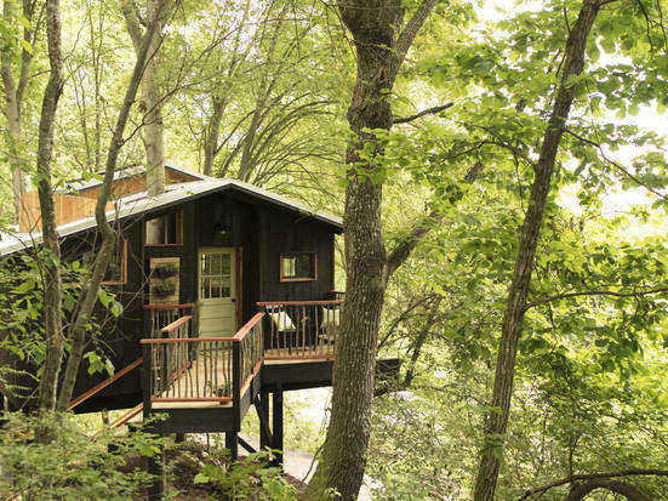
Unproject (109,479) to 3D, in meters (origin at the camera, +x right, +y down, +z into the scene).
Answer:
(-1.44, 1.47, 2.91)

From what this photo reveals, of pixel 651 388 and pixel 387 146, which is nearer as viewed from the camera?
pixel 387 146

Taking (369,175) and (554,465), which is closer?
(369,175)

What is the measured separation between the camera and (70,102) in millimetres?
13966

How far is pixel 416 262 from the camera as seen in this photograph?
929 centimetres

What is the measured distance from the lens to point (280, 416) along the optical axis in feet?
29.6

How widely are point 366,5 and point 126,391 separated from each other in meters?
7.34

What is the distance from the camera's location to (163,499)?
314 centimetres

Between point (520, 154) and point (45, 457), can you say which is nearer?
point (45, 457)

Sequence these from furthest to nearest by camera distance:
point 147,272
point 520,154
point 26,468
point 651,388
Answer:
1. point 147,272
2. point 651,388
3. point 520,154
4. point 26,468

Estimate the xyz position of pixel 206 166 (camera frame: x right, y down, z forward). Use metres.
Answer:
(-3.59, -2.35, 12.83)

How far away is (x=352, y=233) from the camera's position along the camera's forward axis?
5168mm

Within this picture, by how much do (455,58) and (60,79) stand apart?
321 centimetres

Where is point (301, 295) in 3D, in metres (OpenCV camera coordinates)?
(-0.71, 0.96, 9.84)

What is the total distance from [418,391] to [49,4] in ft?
26.9

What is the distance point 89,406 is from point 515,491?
678 centimetres

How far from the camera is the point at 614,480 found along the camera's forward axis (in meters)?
4.64

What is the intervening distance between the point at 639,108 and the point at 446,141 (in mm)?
1439

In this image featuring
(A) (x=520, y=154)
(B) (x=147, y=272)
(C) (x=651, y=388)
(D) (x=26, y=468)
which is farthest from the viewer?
(B) (x=147, y=272)

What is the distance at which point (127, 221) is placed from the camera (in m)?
7.80

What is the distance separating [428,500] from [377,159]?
2902 millimetres

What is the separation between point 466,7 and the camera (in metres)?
5.13

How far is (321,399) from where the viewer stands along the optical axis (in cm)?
1909
